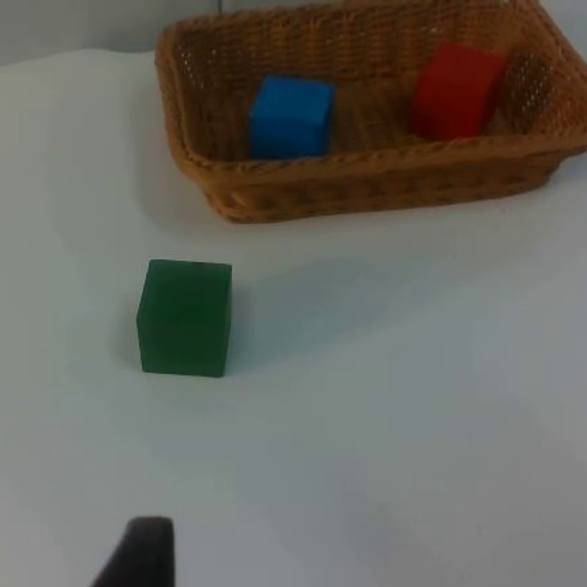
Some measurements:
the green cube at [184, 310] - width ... 51 mm
